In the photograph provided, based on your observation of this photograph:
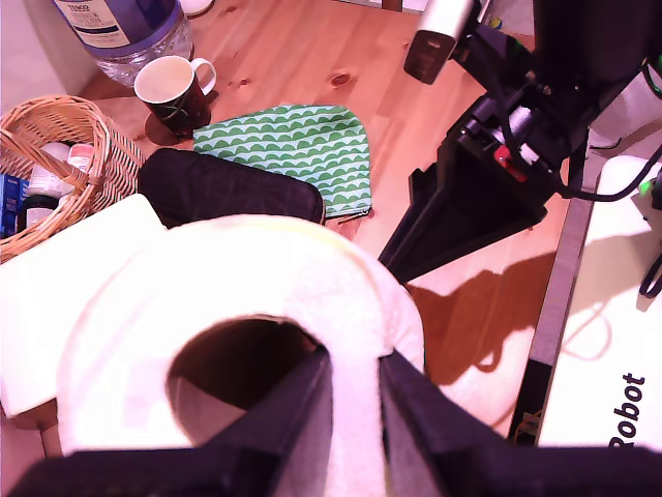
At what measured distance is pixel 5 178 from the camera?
1.918 ft

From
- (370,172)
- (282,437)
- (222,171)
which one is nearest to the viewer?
(282,437)

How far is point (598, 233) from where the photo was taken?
0.542 m

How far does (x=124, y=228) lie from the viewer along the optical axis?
0.504 m

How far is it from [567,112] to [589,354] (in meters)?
0.312

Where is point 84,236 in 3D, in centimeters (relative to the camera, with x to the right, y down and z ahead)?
(-26.9, -1.9, 49.9)

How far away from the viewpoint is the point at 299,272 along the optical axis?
0.112 m

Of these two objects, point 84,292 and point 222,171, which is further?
point 222,171

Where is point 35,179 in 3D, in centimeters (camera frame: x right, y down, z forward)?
(-38.5, -9.5, 59.9)

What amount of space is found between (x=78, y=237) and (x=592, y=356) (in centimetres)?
54.9

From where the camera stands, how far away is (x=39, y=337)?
48.8cm

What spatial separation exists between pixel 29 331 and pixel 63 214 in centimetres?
12.6

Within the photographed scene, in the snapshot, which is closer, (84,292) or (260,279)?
(260,279)

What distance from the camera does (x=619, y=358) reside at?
0.474m

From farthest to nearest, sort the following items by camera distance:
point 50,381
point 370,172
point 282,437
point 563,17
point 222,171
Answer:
1. point 370,172
2. point 222,171
3. point 50,381
4. point 563,17
5. point 282,437

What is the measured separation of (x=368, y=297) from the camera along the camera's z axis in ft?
0.368

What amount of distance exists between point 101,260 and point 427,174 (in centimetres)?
36.2

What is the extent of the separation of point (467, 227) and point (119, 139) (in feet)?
1.561

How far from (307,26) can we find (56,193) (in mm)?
450

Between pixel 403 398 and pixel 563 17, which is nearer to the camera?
pixel 403 398

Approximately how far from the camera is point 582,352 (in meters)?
0.484

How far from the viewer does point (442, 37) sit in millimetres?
267

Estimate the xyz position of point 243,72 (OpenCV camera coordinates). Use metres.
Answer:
(-0.146, -0.279, 0.724)
